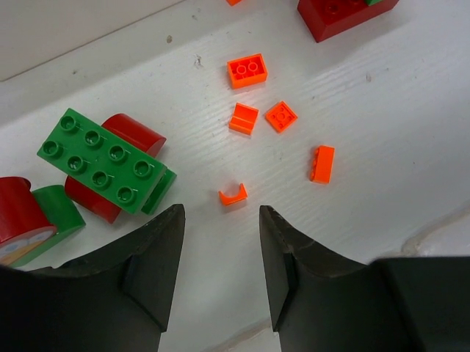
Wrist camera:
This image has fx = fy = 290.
[request] If the green brick located at (78, 147) were slid sideways to the nearer side edge of the photo, which edge would it reach, right or left?
A) right
B) left
[reply] B)
[request] The green brick located at (78, 147) would end up on which side, right or left, if the picture were turned through 180°?
A) right
B) left
[reply] A)
